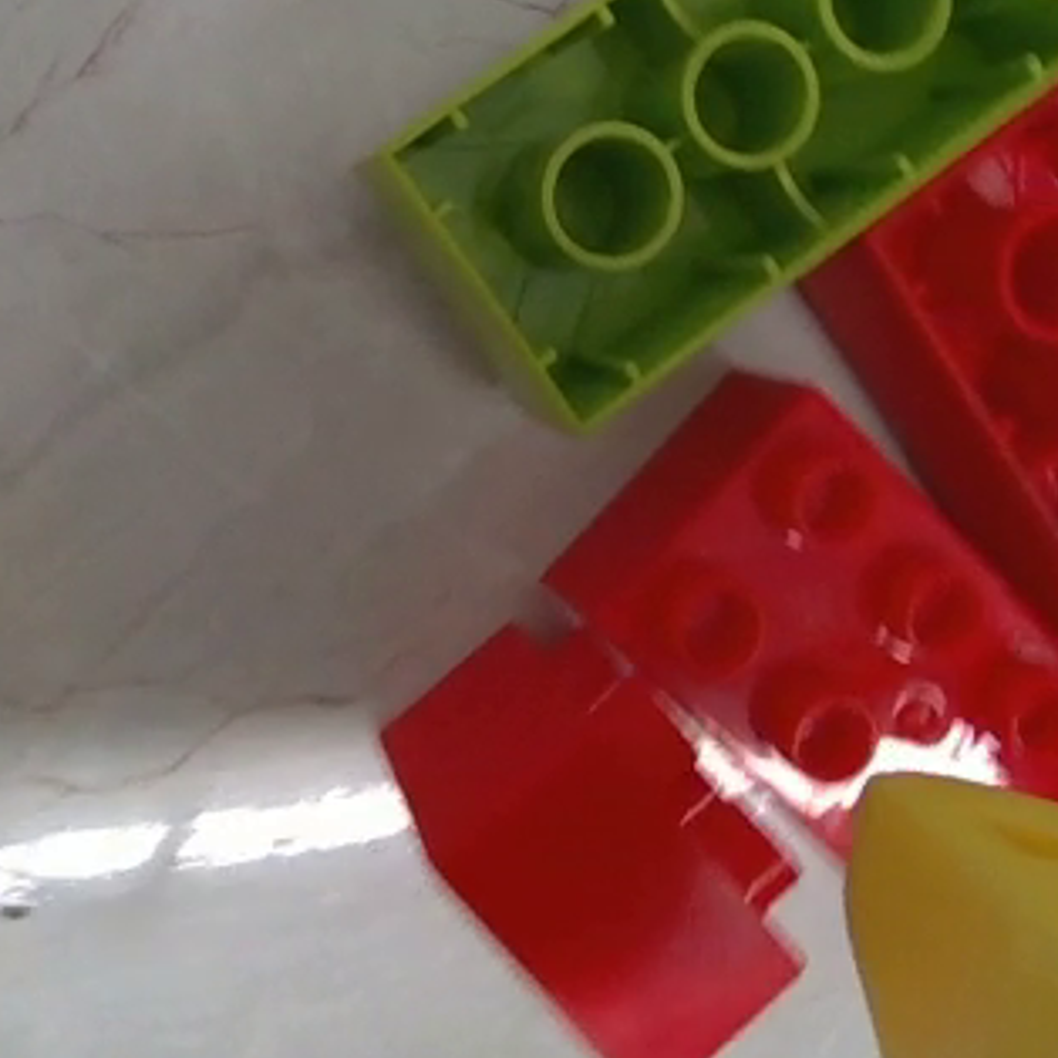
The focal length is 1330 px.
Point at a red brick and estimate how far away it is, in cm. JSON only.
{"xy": [611, 833], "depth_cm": 11.3}
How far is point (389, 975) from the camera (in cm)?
14.2
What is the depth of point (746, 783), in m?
0.14
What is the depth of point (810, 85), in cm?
12.0
